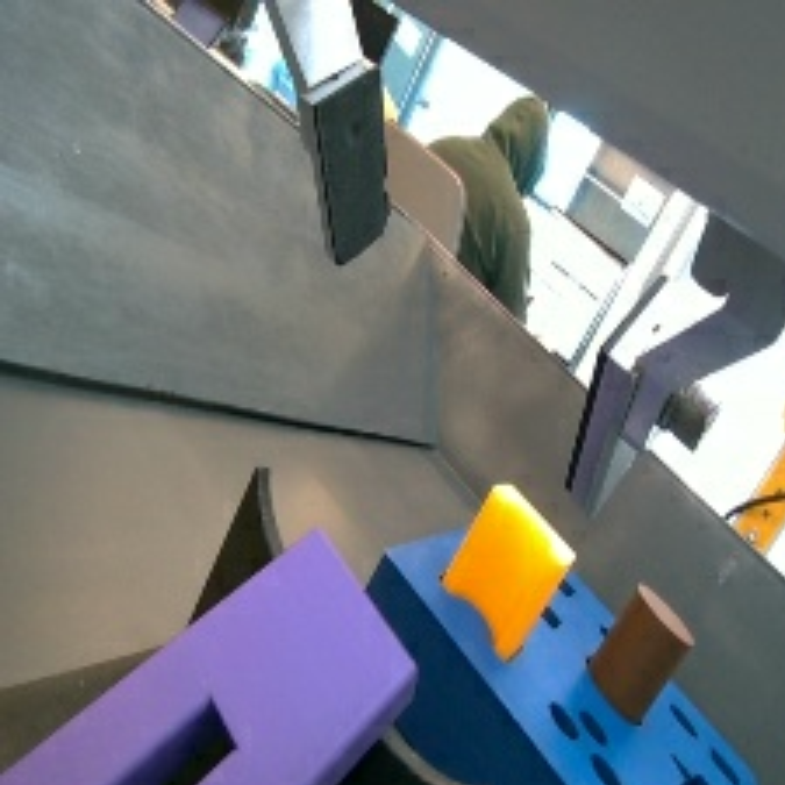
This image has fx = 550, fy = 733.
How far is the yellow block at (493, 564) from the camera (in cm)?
27.5
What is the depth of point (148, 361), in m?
0.338
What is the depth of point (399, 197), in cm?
143.5
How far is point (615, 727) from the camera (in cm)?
30.8
